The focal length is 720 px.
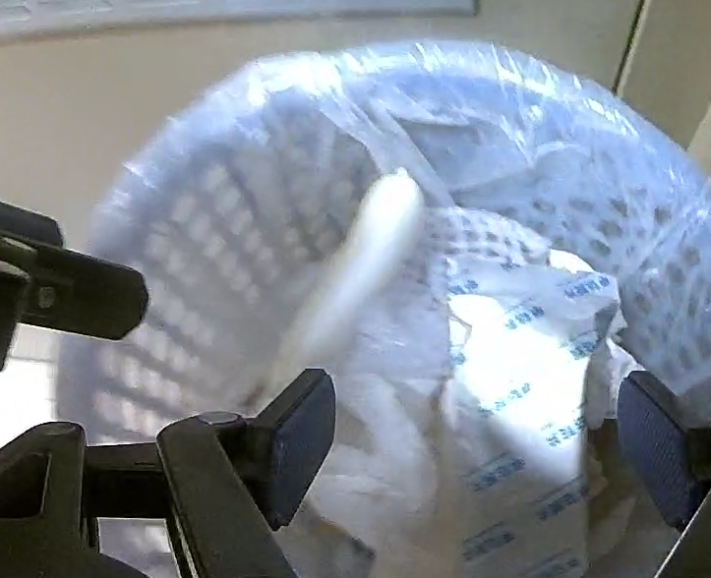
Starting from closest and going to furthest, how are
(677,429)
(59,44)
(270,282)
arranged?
(677,429), (59,44), (270,282)

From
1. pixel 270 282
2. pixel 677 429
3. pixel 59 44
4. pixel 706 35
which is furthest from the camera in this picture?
pixel 270 282

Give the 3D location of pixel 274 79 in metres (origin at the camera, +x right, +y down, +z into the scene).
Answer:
(-0.031, -0.076, 0.260)

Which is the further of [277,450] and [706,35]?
[706,35]

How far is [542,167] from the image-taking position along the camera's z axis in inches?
10.51

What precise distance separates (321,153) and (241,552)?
0.222 metres

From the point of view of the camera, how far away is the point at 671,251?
243 millimetres

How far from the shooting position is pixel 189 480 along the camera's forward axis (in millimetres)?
84

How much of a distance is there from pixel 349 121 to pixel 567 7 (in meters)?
0.090

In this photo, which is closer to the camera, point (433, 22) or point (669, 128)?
point (433, 22)

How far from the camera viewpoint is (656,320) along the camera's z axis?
0.262m

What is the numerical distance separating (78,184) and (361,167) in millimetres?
182

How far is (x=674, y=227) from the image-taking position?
0.238 m

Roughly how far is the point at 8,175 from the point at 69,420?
20.6 centimetres

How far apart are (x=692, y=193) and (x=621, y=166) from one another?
2.9cm

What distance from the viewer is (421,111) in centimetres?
26.9

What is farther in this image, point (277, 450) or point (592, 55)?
point (592, 55)

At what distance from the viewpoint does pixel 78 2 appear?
0.826ft

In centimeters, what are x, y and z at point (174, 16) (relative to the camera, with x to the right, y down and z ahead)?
(-7.0, -9.9, 25.6)

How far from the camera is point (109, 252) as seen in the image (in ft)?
0.830

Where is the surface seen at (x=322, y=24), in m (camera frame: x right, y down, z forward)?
(-0.014, -0.095, 0.254)

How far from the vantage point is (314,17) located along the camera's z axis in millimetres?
252

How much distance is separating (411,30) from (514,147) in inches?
2.31
